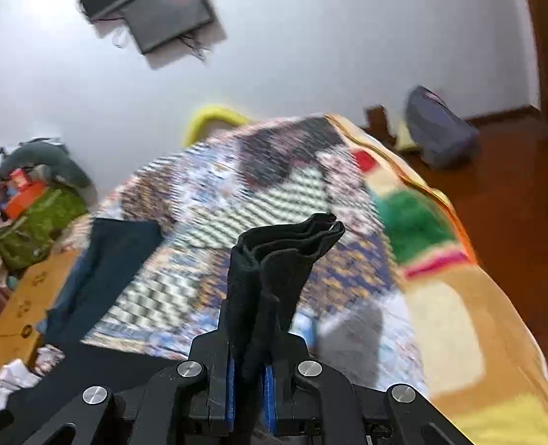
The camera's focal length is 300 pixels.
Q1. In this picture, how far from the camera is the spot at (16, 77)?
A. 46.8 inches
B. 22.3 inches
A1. A

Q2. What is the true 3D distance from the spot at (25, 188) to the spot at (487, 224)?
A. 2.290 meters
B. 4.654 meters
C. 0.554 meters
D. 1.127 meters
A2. A

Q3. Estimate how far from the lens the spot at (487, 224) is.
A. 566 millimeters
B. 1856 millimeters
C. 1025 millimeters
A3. C

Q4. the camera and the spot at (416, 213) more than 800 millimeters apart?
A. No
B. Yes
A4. A

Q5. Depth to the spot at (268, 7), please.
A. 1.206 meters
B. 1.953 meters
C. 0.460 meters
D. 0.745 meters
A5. A

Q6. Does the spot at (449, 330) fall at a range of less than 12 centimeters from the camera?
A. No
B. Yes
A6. A

